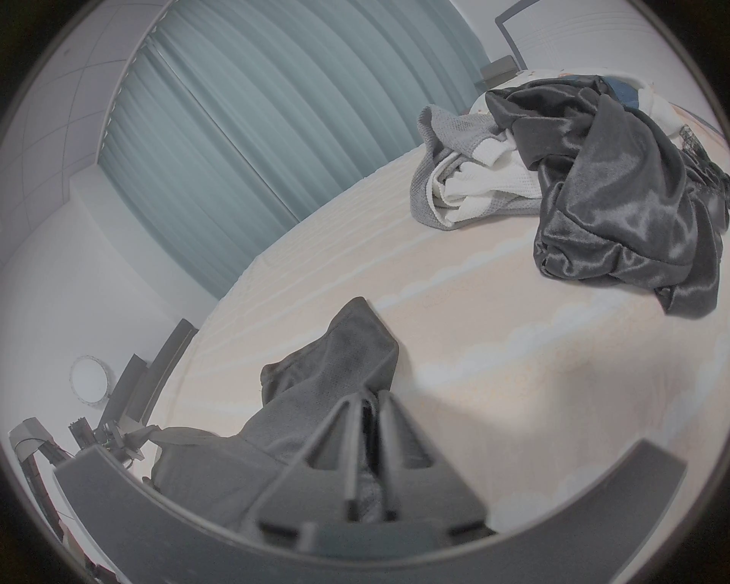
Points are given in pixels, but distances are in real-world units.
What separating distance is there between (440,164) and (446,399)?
0.679ft

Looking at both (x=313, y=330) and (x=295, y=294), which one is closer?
(x=313, y=330)

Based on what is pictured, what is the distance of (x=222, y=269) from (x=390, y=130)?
6.641 ft

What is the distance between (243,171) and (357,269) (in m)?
1.570

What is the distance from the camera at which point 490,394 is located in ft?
0.265

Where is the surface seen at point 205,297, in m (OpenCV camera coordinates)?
(-1.925, 0.052, 1.981)

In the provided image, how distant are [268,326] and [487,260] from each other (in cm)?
31.0

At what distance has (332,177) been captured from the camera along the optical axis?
123.4 centimetres

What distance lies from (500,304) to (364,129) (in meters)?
1.386

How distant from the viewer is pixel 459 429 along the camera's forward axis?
0.078m

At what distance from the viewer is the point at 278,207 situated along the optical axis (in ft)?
4.529

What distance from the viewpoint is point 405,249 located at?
215mm

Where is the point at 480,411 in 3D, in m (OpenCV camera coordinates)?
(0.056, 0.057, 0.078)

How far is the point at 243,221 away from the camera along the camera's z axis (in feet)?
4.769

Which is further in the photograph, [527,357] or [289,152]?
[289,152]

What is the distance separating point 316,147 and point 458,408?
1485 millimetres

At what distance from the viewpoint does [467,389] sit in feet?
0.293

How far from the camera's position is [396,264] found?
0.675 feet

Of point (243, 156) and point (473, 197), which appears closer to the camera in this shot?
point (473, 197)

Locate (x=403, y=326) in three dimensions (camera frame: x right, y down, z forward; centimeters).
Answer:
(2.9, 2.5, 14.4)

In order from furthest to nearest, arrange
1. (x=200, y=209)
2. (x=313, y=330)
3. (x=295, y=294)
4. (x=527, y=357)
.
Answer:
(x=200, y=209) > (x=295, y=294) > (x=313, y=330) > (x=527, y=357)

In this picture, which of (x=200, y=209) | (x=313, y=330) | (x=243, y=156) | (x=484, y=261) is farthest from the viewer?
(x=200, y=209)

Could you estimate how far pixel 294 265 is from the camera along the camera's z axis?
0.461m
